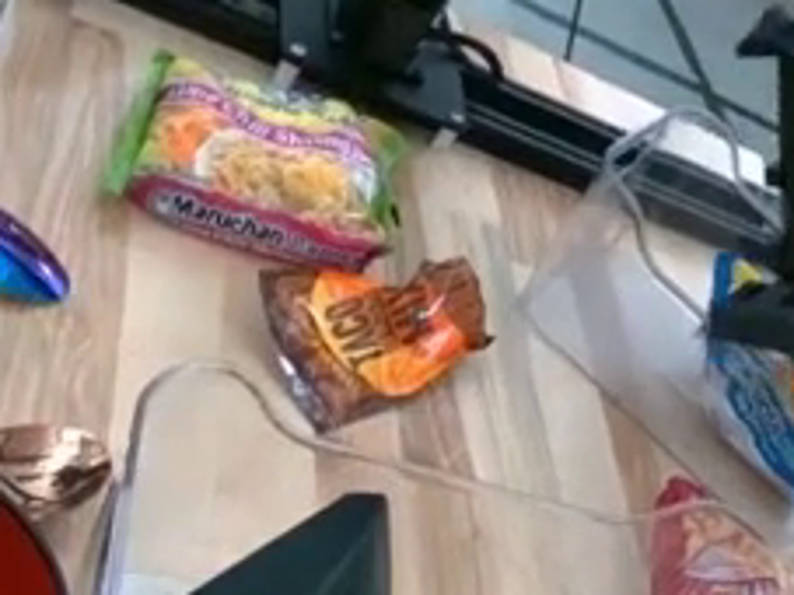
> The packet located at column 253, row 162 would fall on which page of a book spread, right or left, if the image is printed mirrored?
right
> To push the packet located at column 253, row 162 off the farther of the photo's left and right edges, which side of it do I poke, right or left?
left
